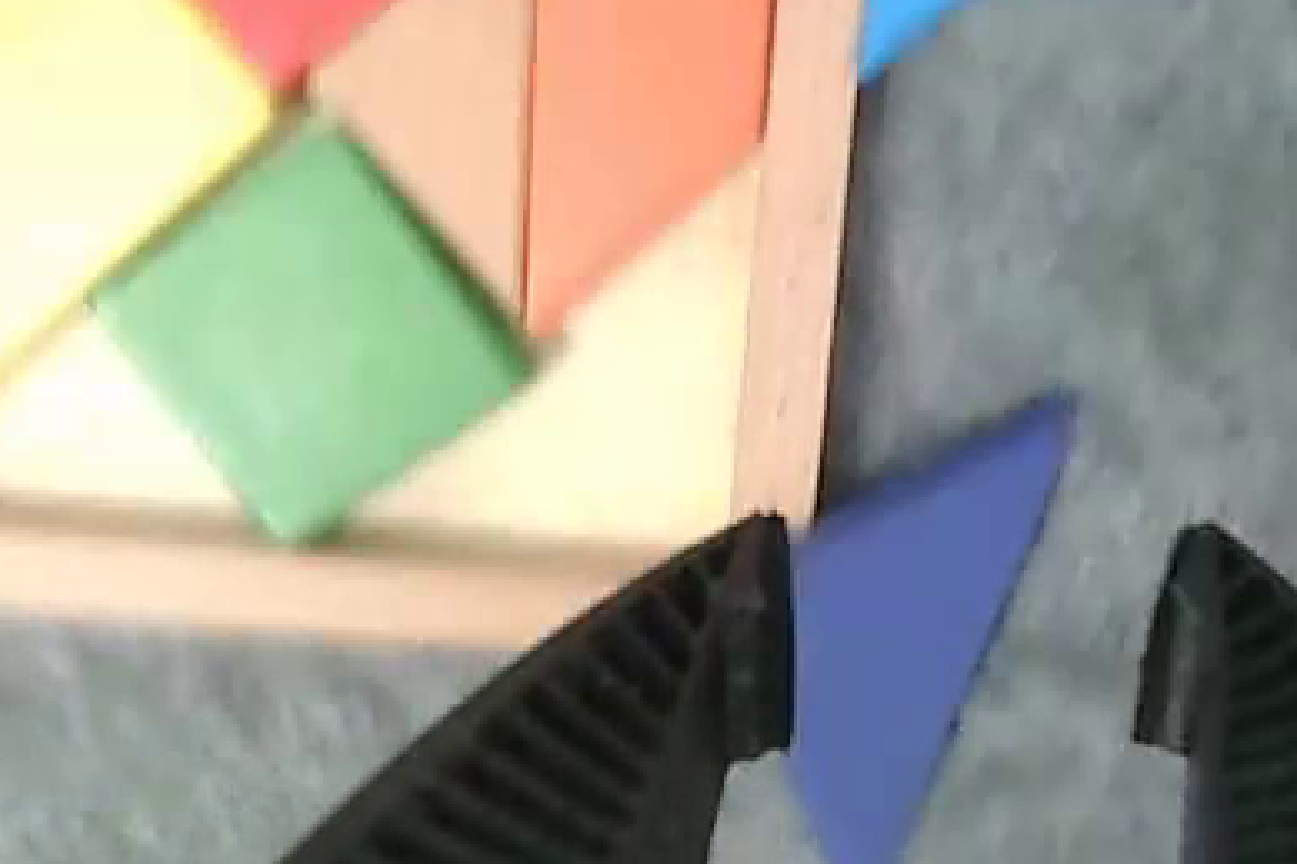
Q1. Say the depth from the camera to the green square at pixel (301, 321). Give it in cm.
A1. About 17.2 centimetres from the camera.

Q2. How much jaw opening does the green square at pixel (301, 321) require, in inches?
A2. Somewhere near 1.4 inches.

